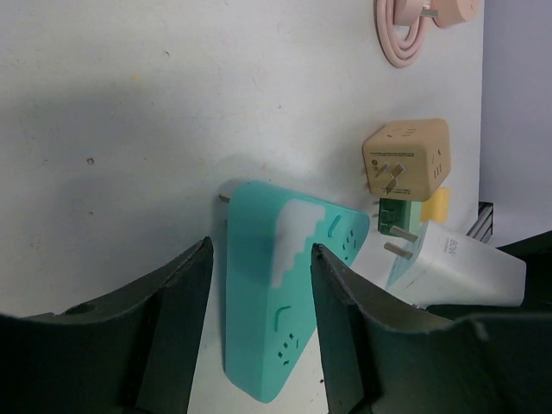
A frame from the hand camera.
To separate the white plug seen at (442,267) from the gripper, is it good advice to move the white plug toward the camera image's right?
yes
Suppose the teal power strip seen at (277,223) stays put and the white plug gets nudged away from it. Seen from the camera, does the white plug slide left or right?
right
